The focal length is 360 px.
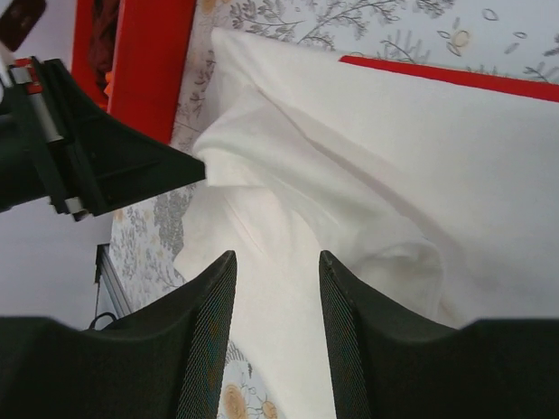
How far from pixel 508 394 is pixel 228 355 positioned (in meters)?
0.335

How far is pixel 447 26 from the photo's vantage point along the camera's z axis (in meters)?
0.173

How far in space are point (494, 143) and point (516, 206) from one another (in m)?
0.029

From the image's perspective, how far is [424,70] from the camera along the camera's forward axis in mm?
177

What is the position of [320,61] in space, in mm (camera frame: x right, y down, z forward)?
(27, -99, 237)

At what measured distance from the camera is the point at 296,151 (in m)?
0.231

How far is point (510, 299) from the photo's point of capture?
0.139 m

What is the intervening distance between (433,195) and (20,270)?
755 millimetres

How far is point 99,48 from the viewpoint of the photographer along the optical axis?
1.441 feet

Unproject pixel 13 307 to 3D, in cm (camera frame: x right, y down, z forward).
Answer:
(-51.7, 19.0, 68.0)

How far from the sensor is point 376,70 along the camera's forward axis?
0.660ft

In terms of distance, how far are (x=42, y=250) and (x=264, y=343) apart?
0.594 metres

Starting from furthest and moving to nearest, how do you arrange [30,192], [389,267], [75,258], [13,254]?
[75,258]
[13,254]
[30,192]
[389,267]

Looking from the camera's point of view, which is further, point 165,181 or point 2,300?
point 2,300

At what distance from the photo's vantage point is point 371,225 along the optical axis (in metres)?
0.188

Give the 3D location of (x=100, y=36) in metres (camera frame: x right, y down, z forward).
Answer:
(-0.216, -0.209, 0.426)

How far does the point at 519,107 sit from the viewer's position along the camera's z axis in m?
0.145

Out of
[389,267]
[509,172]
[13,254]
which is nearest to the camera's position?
[509,172]

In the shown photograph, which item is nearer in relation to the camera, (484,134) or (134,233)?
(484,134)

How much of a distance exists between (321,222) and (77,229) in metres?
0.630

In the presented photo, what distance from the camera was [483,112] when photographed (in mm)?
156

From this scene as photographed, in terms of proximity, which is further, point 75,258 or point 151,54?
point 75,258

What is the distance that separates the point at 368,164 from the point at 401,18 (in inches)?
3.19
